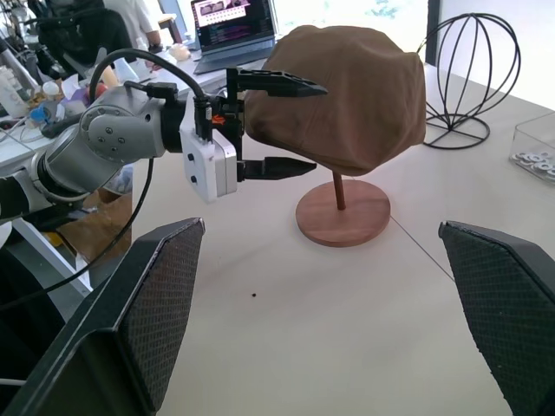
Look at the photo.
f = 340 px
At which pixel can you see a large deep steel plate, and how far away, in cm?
I don't see a large deep steel plate.

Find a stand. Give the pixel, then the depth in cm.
(342, 212), 52.4 centimeters

